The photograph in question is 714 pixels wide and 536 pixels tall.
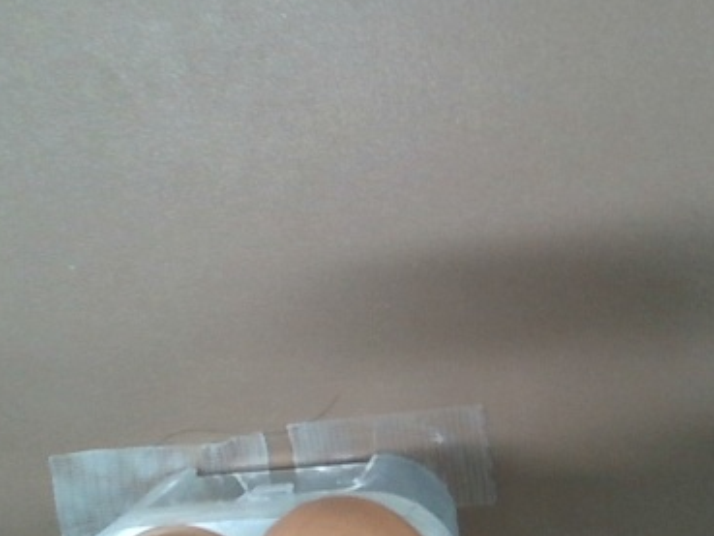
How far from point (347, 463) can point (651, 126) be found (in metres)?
0.126

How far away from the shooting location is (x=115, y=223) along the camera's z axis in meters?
0.217

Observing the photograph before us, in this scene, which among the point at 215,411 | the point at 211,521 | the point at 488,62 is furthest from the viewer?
the point at 215,411

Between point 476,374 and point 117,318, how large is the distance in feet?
0.344

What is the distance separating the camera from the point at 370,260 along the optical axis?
0.685 ft

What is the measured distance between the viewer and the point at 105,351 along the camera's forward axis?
22.2 cm

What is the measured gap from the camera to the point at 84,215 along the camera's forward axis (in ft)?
0.716

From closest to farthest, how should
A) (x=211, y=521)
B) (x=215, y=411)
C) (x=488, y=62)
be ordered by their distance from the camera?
(x=211, y=521), (x=488, y=62), (x=215, y=411)

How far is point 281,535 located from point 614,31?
0.486 feet

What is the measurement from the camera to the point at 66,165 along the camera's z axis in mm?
217

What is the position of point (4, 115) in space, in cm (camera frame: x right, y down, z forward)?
(-9.8, -4.3, 21.8)

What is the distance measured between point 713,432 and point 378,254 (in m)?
0.107

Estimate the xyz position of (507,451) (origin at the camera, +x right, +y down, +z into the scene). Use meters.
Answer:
(0.043, 0.053, 0.210)

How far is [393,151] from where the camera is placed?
205 mm

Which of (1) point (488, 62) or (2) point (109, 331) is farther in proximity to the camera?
(2) point (109, 331)

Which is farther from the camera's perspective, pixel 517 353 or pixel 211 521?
pixel 517 353

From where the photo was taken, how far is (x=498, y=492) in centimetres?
21.2

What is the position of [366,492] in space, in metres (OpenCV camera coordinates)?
(0.003, 0.057, 0.187)

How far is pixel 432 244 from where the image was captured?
20.6 cm

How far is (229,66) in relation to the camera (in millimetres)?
208

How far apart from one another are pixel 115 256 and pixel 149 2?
7.0 centimetres

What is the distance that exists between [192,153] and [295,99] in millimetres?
32
